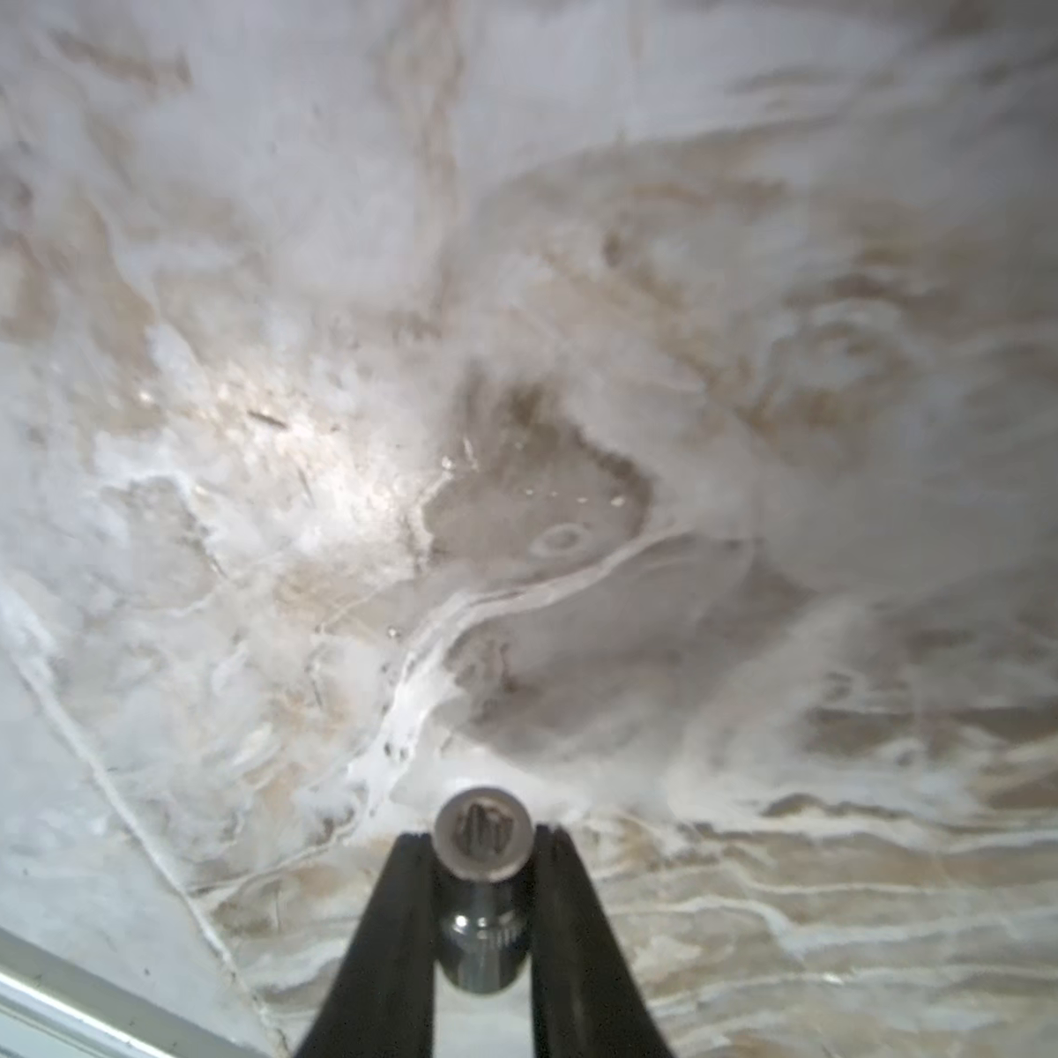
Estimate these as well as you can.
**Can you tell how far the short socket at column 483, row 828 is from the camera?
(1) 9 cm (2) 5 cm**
1

